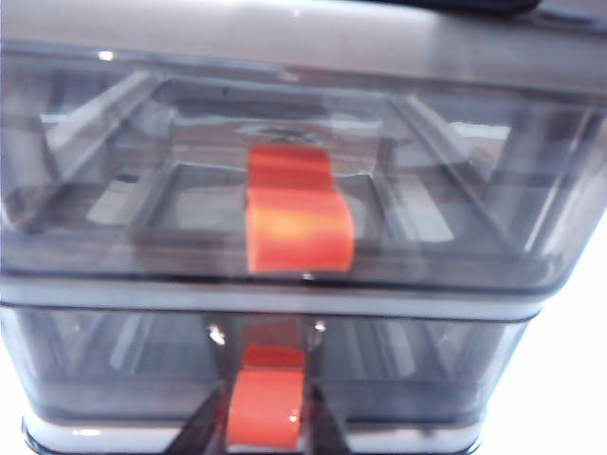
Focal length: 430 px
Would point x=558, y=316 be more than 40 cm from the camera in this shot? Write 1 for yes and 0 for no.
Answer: 0
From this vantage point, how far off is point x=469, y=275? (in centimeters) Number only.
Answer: 8.3
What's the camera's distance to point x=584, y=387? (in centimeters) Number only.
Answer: 20.8
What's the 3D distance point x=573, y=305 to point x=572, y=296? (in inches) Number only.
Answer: 0.4
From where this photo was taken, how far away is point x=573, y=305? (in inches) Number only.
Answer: 10.4
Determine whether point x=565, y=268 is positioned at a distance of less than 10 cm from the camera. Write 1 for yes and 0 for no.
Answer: 1
